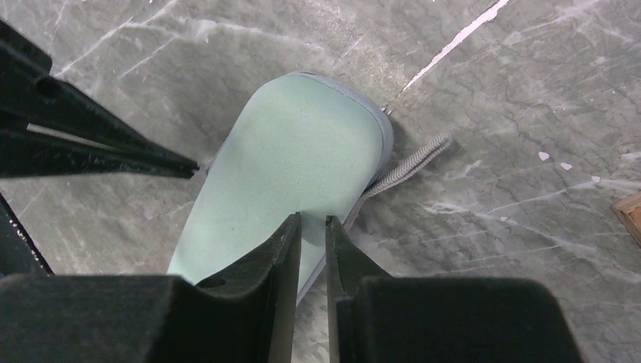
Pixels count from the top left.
1. Can you tell me whether the spot at pixel (263, 119) or the grey woven strap @ (412, 162) is closer to the camera?
The spot at pixel (263, 119) is closer to the camera.
2. The spot at pixel (321, 248) to the grey woven strap @ (412, 162), how far?
It's about 6.6cm.
3. Give me the range from the camera to the spot at pixel (113, 46).
The spot at pixel (113, 46) sits about 23.3cm away.
